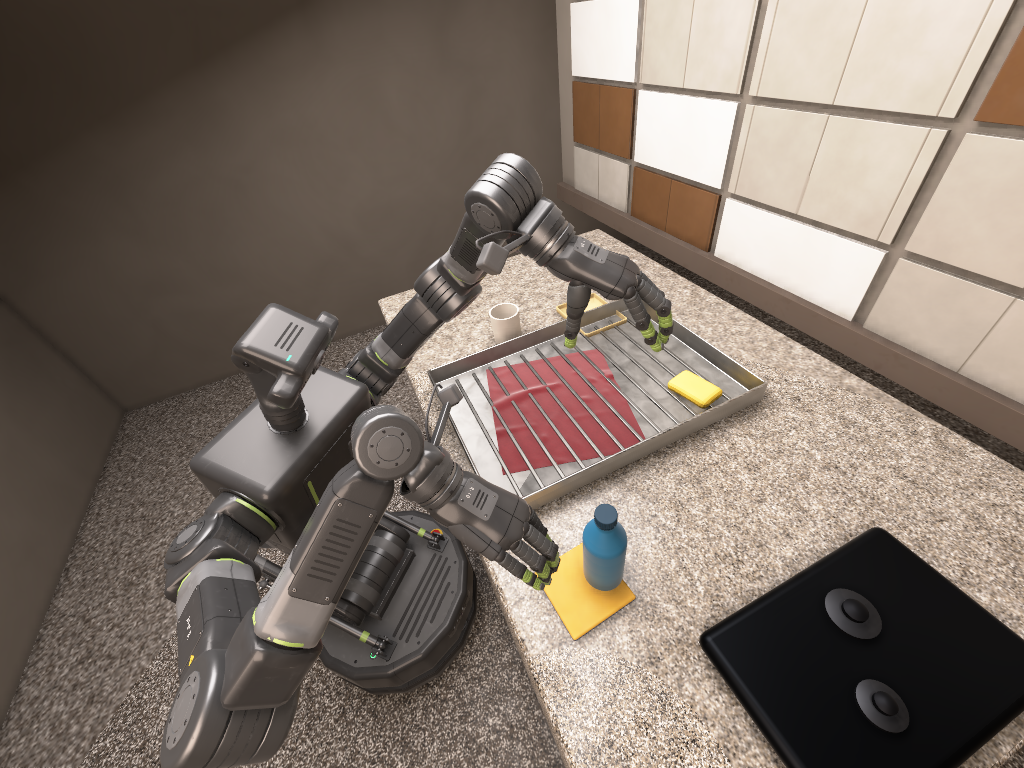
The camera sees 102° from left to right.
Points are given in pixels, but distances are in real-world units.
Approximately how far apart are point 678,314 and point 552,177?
1.946 metres

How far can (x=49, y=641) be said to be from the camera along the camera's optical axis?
1581 millimetres

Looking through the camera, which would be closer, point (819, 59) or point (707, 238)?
point (819, 59)

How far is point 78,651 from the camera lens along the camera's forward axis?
1.540 metres

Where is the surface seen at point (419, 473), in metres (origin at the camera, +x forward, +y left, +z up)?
(0.421, 0.094, -0.091)

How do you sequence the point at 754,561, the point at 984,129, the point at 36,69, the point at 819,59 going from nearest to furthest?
the point at 754,561
the point at 984,129
the point at 819,59
the point at 36,69

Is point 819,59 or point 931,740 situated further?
point 819,59

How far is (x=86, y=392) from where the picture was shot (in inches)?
91.59

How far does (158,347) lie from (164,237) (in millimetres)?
672

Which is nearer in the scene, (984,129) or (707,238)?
(984,129)

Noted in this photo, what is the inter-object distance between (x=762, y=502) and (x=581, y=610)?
16.40 inches

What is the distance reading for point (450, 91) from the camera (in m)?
2.293

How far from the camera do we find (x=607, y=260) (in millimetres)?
480

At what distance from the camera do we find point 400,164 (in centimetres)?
240.0

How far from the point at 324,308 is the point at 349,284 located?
9.02 inches

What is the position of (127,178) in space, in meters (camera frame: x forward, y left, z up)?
(1.965, 1.814, 0.969)

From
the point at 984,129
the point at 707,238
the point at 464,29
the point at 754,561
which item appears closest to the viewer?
the point at 754,561

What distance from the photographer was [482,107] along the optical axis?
240.3 cm

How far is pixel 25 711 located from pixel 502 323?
2.084m

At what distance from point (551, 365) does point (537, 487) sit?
0.396m

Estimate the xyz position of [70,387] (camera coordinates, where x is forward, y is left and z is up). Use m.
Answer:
(2.230, 2.364, -0.019)

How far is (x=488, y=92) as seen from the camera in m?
2.371

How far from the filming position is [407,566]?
4.396 feet
